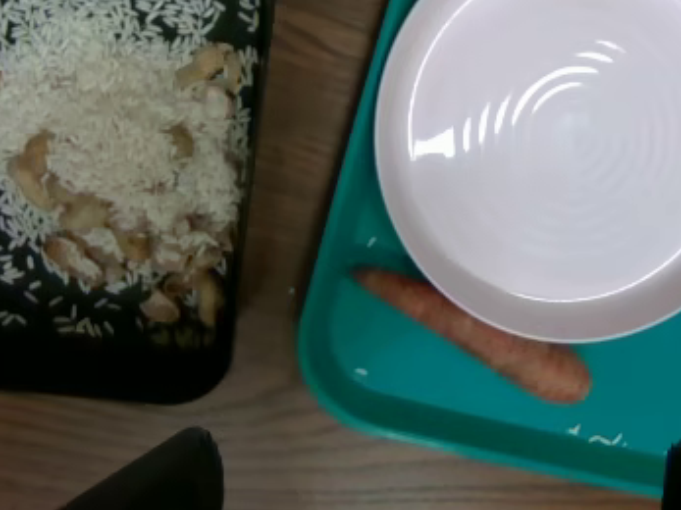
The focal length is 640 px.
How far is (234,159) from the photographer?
28.2cm

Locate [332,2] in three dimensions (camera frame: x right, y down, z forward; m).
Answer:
(-0.003, -0.108, 0.275)

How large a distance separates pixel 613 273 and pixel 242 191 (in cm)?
17.6

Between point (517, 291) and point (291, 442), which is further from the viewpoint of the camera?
point (291, 442)

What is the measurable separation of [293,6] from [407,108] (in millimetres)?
65

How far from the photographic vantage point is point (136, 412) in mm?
316

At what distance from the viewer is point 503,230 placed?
11.34 inches

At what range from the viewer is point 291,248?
298 mm

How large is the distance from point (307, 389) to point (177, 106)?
141 millimetres

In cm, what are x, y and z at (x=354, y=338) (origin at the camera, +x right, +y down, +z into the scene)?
(0.7, 3.9, 30.4)

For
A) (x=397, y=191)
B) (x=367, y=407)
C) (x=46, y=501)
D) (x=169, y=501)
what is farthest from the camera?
(x=46, y=501)

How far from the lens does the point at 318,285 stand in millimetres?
288

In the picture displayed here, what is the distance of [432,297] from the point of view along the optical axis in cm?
28.5

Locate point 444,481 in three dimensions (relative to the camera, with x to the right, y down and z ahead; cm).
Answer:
(5.3, 11.5, 32.2)

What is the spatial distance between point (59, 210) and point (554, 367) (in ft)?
0.735

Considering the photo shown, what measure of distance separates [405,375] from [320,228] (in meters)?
0.082

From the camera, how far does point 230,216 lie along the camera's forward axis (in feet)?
0.939

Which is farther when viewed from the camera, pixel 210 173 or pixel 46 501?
pixel 46 501

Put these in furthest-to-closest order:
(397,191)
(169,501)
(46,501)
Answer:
(46,501) > (397,191) > (169,501)

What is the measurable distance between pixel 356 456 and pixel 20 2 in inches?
9.69

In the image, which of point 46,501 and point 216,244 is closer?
point 216,244

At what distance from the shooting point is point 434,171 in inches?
11.12

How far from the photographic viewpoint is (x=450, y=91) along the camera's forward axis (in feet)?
0.900
